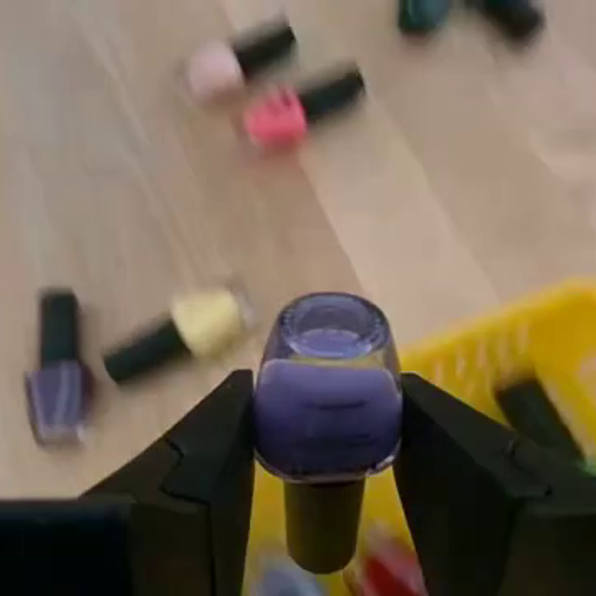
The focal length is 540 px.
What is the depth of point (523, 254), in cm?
21.3
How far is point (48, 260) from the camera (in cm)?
24.2
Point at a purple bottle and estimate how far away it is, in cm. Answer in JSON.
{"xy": [326, 404], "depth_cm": 8.1}
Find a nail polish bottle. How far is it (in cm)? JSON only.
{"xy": [290, 110], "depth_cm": 23.9}
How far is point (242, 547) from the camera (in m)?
0.084
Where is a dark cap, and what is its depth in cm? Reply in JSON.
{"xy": [326, 96], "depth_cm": 24.2}
